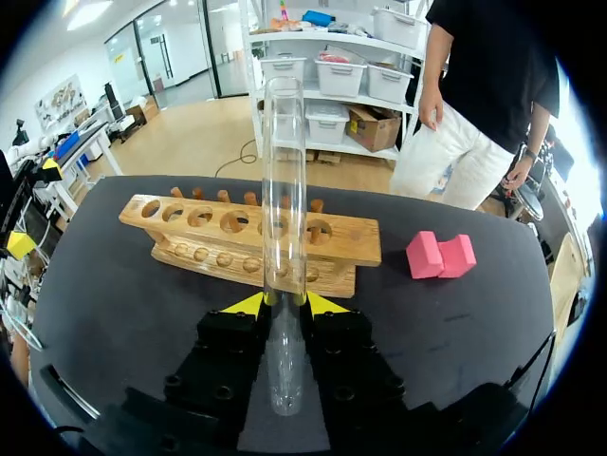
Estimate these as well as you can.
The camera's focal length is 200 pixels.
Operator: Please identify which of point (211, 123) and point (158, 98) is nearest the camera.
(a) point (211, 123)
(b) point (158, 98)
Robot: (a) point (211, 123)
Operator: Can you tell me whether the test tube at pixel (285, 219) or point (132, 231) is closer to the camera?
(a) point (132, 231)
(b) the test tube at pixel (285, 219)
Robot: (b) the test tube at pixel (285, 219)
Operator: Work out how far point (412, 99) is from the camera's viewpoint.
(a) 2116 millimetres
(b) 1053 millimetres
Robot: (b) 1053 millimetres
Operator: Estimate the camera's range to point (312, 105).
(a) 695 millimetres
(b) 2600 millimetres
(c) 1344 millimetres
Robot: (c) 1344 millimetres
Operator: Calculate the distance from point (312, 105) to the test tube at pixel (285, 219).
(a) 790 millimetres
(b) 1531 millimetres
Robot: (b) 1531 millimetres
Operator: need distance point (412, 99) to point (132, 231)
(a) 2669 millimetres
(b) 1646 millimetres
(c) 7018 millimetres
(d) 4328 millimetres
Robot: (b) 1646 millimetres
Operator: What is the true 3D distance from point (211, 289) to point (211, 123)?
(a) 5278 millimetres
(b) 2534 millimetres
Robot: (b) 2534 millimetres
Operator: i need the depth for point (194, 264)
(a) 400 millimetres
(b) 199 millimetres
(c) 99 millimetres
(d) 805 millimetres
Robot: (b) 199 millimetres
